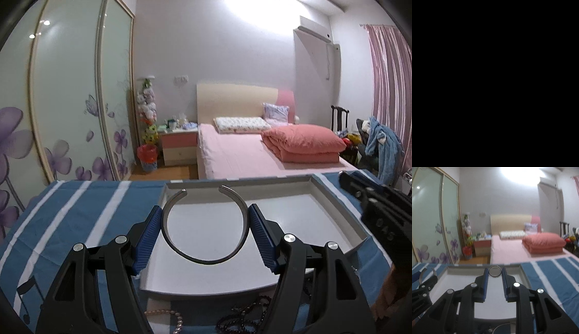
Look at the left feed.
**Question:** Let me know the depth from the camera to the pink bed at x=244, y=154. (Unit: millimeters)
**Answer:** 1257 mm.

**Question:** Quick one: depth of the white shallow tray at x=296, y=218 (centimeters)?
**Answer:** 24 cm.

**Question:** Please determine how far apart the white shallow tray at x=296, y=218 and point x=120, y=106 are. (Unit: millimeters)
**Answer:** 1912 mm.

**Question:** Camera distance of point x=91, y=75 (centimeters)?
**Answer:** 92 cm.

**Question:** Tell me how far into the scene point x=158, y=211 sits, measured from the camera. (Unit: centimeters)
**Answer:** 11 cm.

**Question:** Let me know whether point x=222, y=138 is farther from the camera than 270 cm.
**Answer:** No.

